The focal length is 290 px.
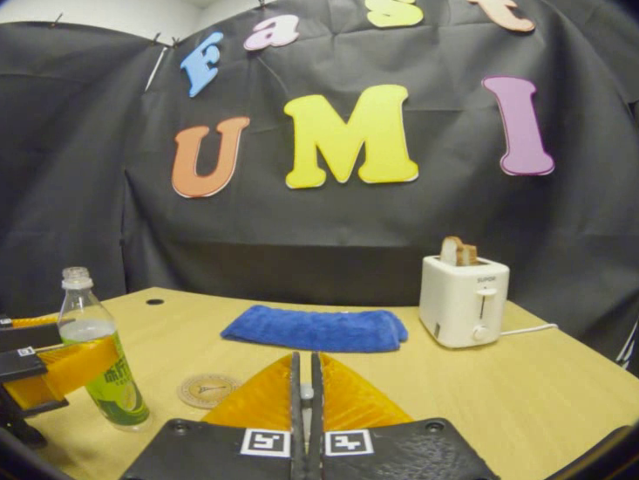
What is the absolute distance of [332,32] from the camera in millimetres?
726

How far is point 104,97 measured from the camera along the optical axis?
30.21 inches

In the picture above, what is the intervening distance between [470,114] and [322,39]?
0.596 metres

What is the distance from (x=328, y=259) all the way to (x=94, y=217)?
0.917m

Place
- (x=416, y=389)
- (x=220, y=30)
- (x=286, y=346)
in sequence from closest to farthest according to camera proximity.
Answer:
(x=416, y=389), (x=286, y=346), (x=220, y=30)

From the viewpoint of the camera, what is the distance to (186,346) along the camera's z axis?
0.448 metres

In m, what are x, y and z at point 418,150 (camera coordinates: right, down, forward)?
(0.253, -0.256, 0.645)

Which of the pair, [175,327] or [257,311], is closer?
[175,327]

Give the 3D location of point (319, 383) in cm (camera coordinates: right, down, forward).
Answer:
(0.1, 7.4, 11.1)

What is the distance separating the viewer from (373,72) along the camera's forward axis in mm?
684

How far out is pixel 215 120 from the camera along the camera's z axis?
0.871 m

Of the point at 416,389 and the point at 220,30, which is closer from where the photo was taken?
the point at 416,389

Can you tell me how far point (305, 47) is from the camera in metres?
0.755

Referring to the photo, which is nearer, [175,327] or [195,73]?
[175,327]

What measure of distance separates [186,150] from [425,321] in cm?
98.9

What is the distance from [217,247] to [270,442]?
82.9 centimetres

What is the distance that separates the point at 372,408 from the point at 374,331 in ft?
1.472

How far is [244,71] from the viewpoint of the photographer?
0.842 meters

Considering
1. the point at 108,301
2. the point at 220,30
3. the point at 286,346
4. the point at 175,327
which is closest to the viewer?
the point at 286,346

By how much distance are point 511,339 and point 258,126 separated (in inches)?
36.96

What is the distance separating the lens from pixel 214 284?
849 millimetres

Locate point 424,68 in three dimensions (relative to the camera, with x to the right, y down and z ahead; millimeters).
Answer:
(315, -561, 624)

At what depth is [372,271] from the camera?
0.697m
